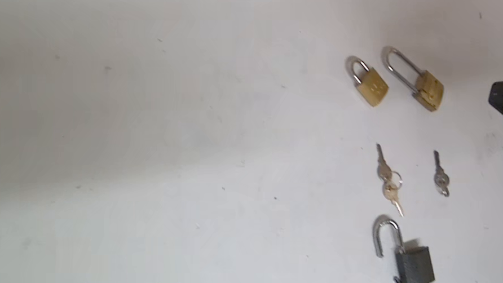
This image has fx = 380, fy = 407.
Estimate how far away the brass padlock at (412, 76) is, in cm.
36.5
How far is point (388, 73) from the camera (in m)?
0.361
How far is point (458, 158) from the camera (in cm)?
38.6
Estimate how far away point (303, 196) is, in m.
0.296
